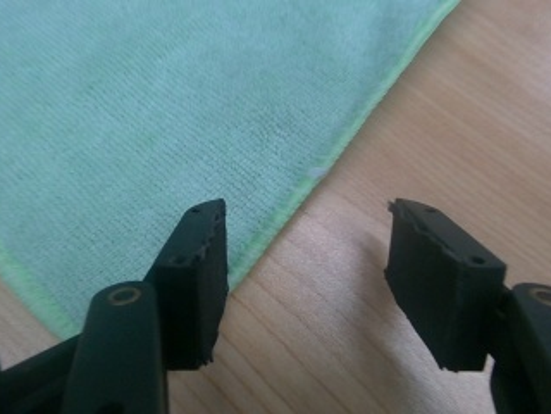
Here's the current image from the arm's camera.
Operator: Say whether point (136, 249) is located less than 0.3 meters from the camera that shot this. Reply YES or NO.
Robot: YES
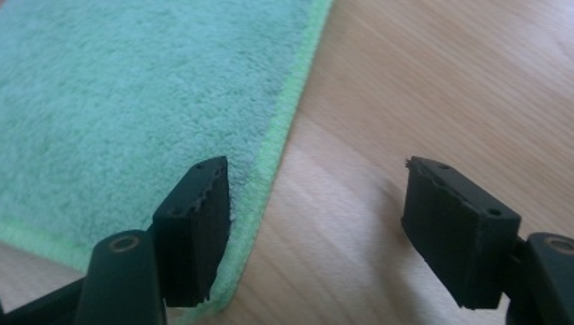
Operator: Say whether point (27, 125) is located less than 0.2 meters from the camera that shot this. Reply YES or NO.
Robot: YES
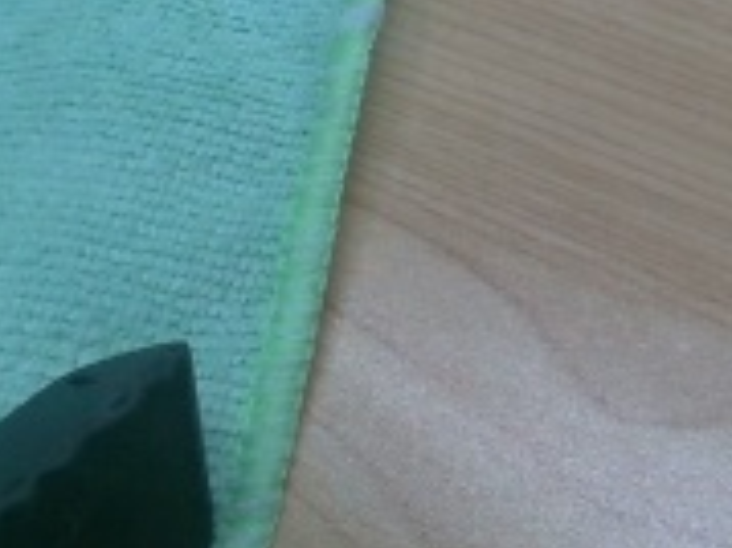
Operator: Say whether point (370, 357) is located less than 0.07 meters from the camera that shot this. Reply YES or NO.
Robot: NO
